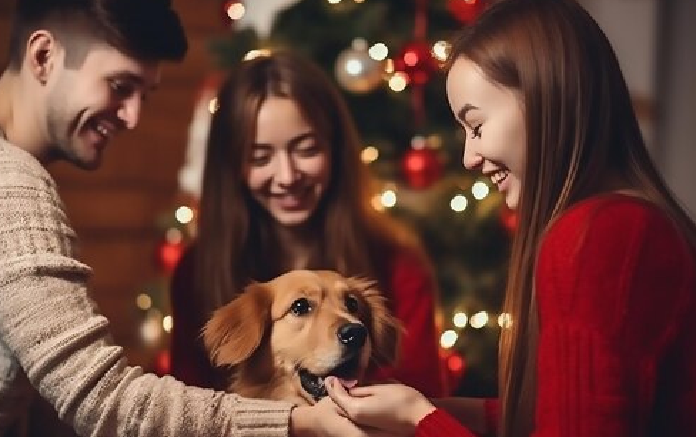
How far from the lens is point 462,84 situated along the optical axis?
1318 millimetres

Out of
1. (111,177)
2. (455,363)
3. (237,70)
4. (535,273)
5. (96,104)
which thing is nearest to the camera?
(535,273)

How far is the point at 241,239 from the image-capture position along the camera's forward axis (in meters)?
1.64

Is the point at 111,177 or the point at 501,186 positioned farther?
the point at 111,177

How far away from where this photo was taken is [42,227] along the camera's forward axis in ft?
4.48

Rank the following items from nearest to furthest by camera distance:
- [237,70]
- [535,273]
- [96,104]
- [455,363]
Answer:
[535,273]
[96,104]
[237,70]
[455,363]

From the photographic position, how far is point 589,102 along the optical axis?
49.9 inches

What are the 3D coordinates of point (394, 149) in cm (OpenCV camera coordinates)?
(15, -22, 285)

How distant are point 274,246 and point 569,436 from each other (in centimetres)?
70

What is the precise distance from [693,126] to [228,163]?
3.49 metres

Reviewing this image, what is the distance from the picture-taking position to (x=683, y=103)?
460 centimetres

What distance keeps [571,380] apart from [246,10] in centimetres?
210

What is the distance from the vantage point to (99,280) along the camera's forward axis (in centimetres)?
404

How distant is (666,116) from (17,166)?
388 centimetres

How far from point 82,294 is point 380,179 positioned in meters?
1.56

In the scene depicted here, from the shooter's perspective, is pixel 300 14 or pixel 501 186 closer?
pixel 501 186

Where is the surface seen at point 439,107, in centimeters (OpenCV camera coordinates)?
(30, -36, 294)

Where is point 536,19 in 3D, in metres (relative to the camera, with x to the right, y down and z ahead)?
(0.27, -0.28, 1.29)

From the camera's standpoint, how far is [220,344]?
140cm

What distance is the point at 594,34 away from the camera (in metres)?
1.29

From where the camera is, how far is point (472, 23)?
136 cm

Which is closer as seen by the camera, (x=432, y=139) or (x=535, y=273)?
(x=535, y=273)

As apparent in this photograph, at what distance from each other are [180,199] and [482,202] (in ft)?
4.59
